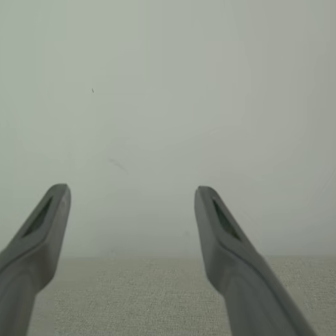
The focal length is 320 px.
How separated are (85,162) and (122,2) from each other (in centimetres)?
33.4

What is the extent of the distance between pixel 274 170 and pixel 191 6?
34.3 cm

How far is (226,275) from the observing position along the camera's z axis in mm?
84

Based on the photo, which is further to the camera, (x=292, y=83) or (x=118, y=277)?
(x=292, y=83)

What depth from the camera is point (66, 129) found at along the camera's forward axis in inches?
26.40

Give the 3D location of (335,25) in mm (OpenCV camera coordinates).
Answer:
(281, -240, 544)

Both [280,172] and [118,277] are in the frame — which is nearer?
[118,277]

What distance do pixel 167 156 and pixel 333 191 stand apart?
31.9 cm

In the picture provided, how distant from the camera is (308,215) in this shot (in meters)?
0.66

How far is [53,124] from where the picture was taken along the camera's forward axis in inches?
26.43

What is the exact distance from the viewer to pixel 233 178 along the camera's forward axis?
65.2cm

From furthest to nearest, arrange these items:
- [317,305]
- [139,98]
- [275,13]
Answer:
[139,98] > [275,13] > [317,305]

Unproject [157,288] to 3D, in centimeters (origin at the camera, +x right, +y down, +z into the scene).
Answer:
(-1.3, 13.9, 37.2)

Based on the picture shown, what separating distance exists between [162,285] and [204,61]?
0.40 metres

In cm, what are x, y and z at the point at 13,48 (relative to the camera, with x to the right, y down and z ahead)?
(-32.8, -25.3, 63.0)

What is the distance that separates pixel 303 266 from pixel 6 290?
1.279 feet

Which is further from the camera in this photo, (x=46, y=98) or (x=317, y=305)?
(x=46, y=98)

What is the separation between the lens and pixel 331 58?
1.836 ft

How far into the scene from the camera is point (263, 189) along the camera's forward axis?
0.65 metres

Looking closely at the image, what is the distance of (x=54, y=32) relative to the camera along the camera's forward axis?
0.61 metres

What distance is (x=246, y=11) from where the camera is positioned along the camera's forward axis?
55.5 cm

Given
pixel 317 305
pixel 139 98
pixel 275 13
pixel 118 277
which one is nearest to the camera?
pixel 317 305

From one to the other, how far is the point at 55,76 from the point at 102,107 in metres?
0.12
